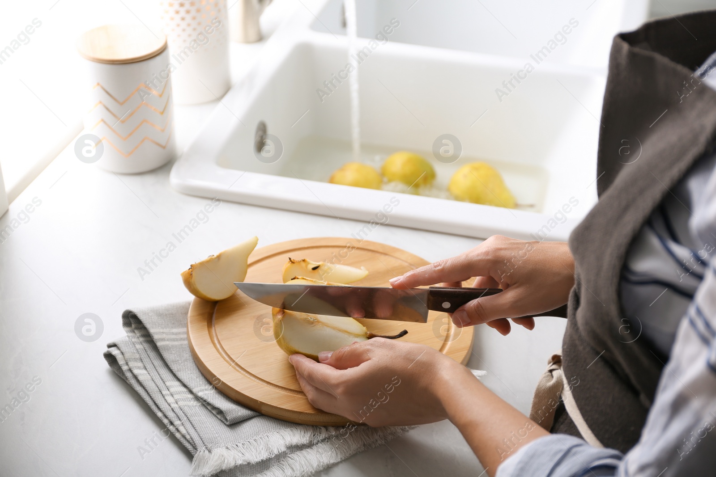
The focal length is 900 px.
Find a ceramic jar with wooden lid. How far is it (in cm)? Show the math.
Pixel: (127, 99)
Edge pixels: (122, 25), (131, 172)
Size in pixels = √((131 − 122)² + (172 − 25)²) = 147 px
Physical size ≈ 16.0 cm
Depth = focal length × physical size ÷ size in pixels = 900 × 16.0 ÷ 147 = 98.0 cm
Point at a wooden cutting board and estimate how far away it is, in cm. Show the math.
Pixel: (251, 330)
Edge pixels: (195, 360), (472, 327)
Size in pixels = √((472 − 195)² + (360 − 327)²) = 279 px
Physical size ≈ 25.7 cm
Depth = focal length × physical size ÷ size in pixels = 900 × 25.7 ÷ 279 = 82.9 cm
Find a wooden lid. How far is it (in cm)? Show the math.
Pixel: (120, 44)
Edge pixels: (77, 45), (166, 42)
Size in pixels = √((166 − 77)² + (45 − 42)²) = 89 px
Physical size ≈ 9.6 cm
Depth = focal length × physical size ÷ size in pixels = 900 × 9.6 ÷ 89 = 97.1 cm
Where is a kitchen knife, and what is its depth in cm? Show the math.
Pixel: (368, 299)
Edge pixels: (237, 284), (564, 307)
Size in pixels = √((564 − 237)² + (307 − 284)²) = 328 px
Physical size ≈ 29.0 cm
Depth = focal length × physical size ÷ size in pixels = 900 × 29.0 ÷ 328 = 79.6 cm
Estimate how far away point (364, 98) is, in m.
1.297
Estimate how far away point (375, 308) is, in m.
0.812
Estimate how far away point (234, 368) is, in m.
0.800
